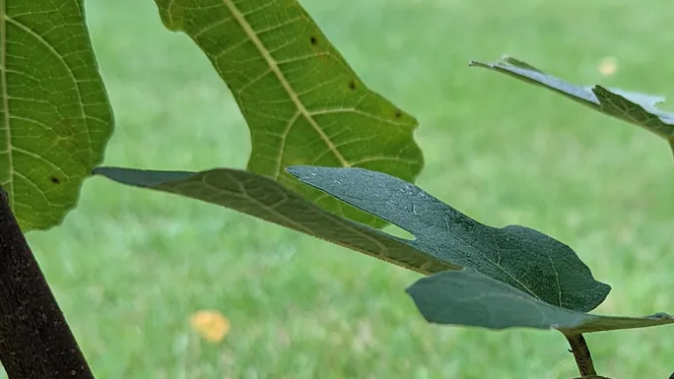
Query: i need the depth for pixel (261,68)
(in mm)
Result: about 542 mm
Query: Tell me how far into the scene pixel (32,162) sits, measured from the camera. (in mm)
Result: about 541 mm
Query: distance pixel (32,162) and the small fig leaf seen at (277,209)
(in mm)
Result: about 155 mm
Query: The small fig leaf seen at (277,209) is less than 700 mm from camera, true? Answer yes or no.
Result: yes
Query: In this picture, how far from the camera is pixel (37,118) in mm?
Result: about 533 mm
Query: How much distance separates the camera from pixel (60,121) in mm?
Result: about 534 mm
